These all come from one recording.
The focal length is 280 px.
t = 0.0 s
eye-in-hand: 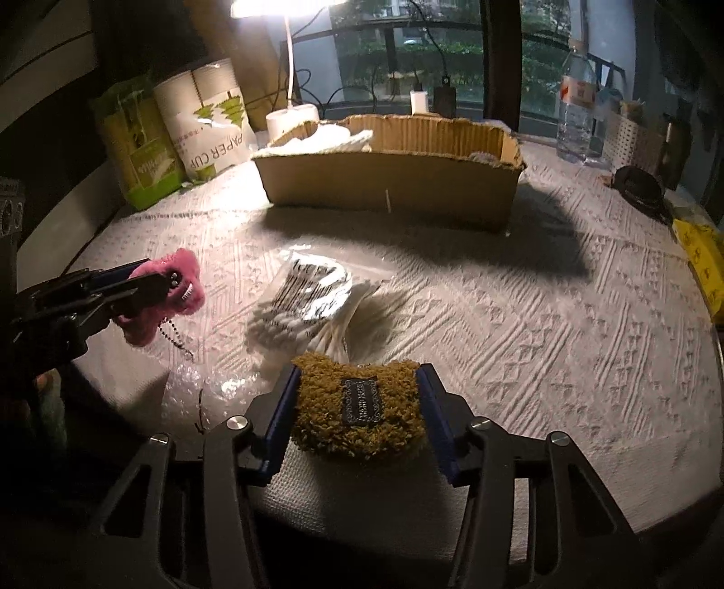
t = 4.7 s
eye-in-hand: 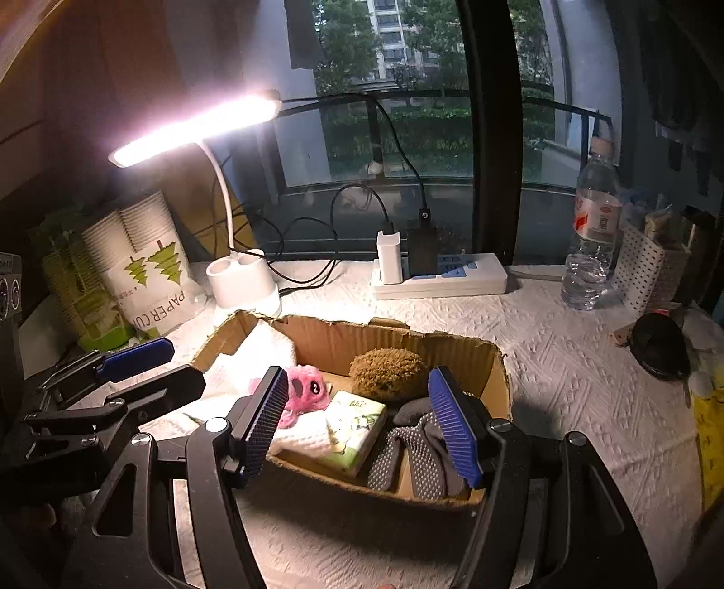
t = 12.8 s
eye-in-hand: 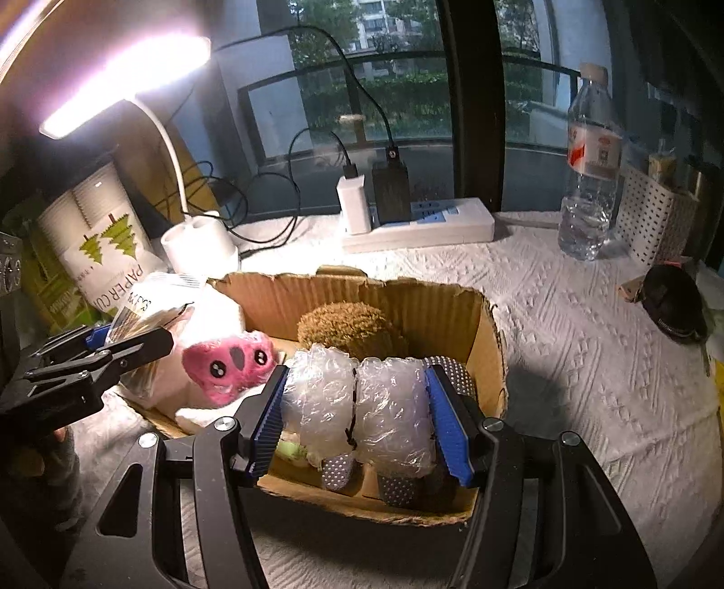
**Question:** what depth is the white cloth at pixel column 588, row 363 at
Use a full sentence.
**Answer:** The depth of the white cloth at pixel column 588, row 363 is 16.2 cm.

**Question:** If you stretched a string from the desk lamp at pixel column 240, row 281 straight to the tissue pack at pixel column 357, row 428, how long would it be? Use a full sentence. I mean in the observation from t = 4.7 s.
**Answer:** The real-world distance between the desk lamp at pixel column 240, row 281 and the tissue pack at pixel column 357, row 428 is approximately 26.4 cm.

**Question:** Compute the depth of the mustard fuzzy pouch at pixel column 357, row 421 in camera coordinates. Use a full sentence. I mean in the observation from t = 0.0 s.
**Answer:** The z-distance from the camera to the mustard fuzzy pouch at pixel column 357, row 421 is 9.9 cm.

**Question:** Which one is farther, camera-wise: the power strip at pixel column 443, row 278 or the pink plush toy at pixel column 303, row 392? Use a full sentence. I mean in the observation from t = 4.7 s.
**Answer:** Of the power strip at pixel column 443, row 278 and the pink plush toy at pixel column 303, row 392, the one farther from the camera is the power strip.

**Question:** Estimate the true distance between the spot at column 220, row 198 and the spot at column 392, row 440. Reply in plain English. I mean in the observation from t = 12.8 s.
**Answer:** Straight-line distance, the spot at column 220, row 198 to the spot at column 392, row 440: 46.7 cm.

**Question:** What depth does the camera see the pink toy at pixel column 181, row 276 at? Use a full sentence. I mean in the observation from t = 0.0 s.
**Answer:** Along the camera's viewing axis, the pink toy at pixel column 181, row 276 is 14.8 cm out.

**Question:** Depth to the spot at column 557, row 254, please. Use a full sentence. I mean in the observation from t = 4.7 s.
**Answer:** From where the picture was taken, the spot at column 557, row 254 is about 42.8 cm away.

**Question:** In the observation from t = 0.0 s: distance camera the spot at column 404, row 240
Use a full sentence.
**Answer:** The distance from the camera to the spot at column 404, row 240 is 23.2 cm.

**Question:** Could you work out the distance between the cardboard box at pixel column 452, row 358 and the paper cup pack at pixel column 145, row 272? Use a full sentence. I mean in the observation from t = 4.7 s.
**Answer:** A string stretched from the cardboard box at pixel column 452, row 358 to the paper cup pack at pixel column 145, row 272 would measure 40.0 cm.

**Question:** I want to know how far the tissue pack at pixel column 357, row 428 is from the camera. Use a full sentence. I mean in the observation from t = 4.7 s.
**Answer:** Relative to the camera, the tissue pack at pixel column 357, row 428 sits at a depth of 19.8 cm.

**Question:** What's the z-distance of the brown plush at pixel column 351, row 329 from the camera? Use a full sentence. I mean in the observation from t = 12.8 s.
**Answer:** From where the picture was taken, the brown plush at pixel column 351, row 329 is about 16.3 cm away.

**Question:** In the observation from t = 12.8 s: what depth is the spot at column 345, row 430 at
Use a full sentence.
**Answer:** The spot at column 345, row 430 is at a depth of 9.8 cm.

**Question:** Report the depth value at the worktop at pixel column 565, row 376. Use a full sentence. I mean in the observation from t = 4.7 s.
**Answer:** Measured from the camera, the worktop at pixel column 565, row 376 is 22.2 cm away.

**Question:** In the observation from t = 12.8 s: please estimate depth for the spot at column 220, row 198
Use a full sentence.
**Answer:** Measured from the camera, the spot at column 220, row 198 is 42.0 cm away.

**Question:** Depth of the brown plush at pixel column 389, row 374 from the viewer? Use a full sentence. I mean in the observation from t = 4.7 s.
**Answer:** The brown plush at pixel column 389, row 374 has a depth from the camera of 20.9 cm.

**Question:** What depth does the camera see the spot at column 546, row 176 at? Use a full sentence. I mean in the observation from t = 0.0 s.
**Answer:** From the lens, the spot at column 546, row 176 is about 29.0 cm away.

